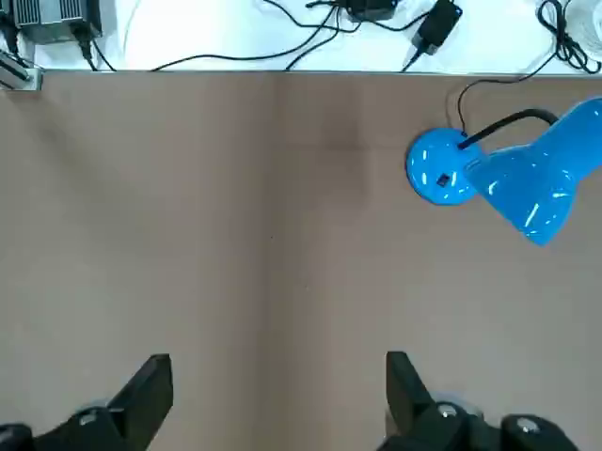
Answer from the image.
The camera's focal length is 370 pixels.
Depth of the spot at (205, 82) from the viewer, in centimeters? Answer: 66.3 centimeters.
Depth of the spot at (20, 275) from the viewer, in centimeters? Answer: 62.3 centimeters.
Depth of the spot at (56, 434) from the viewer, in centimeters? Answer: 9.3 centimeters.
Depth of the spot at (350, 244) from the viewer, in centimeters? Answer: 64.1 centimeters.
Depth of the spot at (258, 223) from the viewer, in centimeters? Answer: 64.2 centimeters.
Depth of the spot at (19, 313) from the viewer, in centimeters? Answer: 61.7 centimeters.
